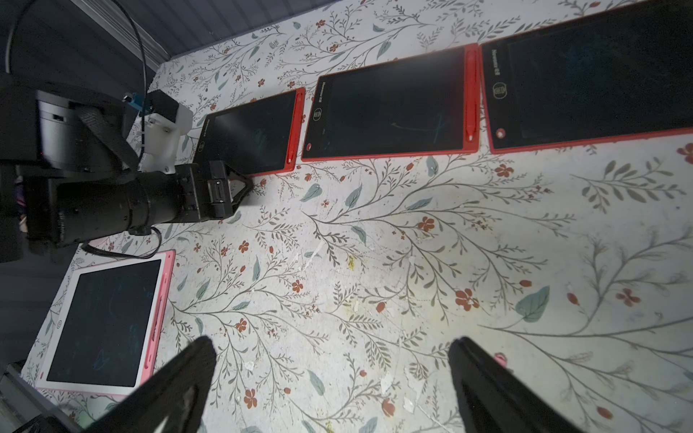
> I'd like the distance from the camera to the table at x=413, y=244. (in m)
approximately 0.256 m
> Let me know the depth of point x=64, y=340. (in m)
approximately 0.427 m
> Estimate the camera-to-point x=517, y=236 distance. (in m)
approximately 0.223 m
